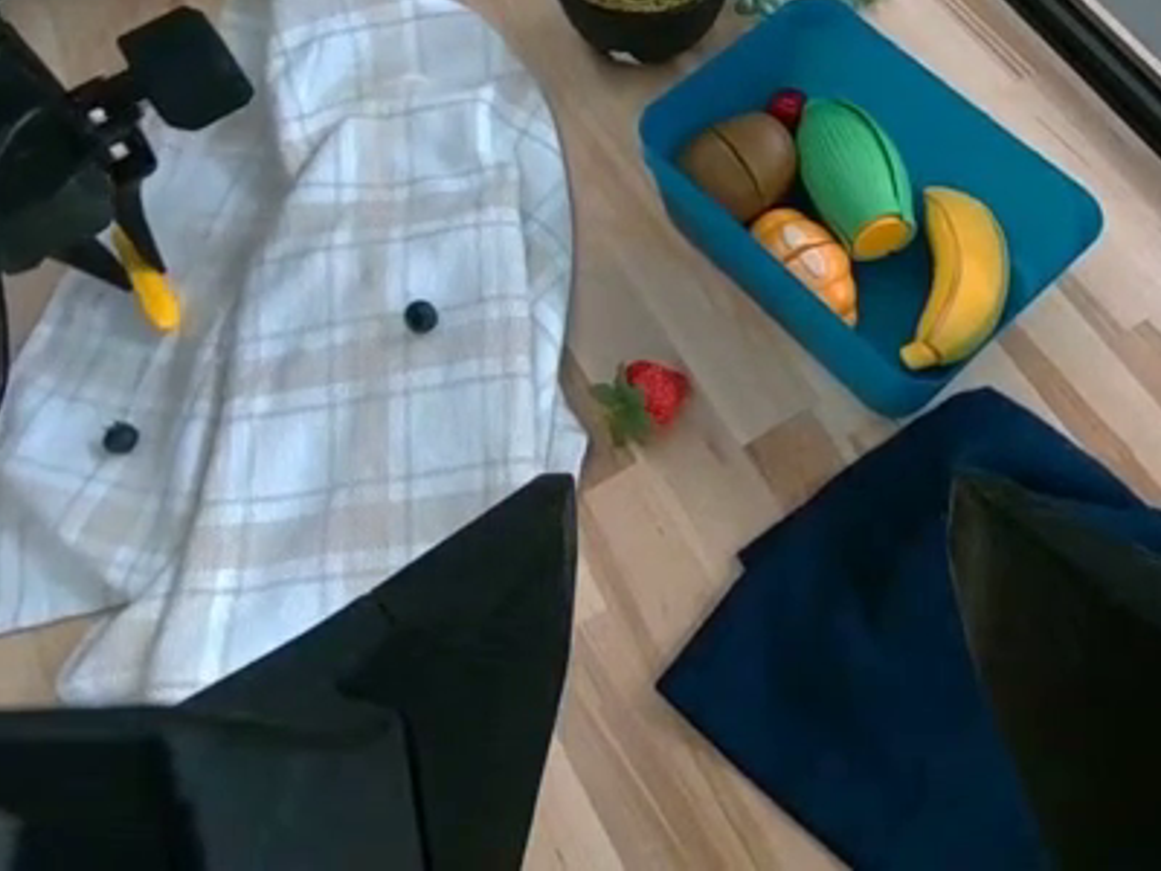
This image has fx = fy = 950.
How far are the navy cloth at (819, 680) and the banana at (967, 294) from each other?
A) 0.119 metres
B) 0.280 metres
C) 0.183 metres
D) 0.078 metres
Answer: C) 0.183 metres
How far does the strawberry at (645, 396) lie from the point of view of this shot?
A) 0.255 metres
B) 0.419 metres
Answer: B) 0.419 metres
How wide must the gripper open to fit around the strawberry at (645, 396)?
A) 0.026 metres
B) 0.096 metres
C) 0.062 metres
D) 0.040 metres
Answer: D) 0.040 metres
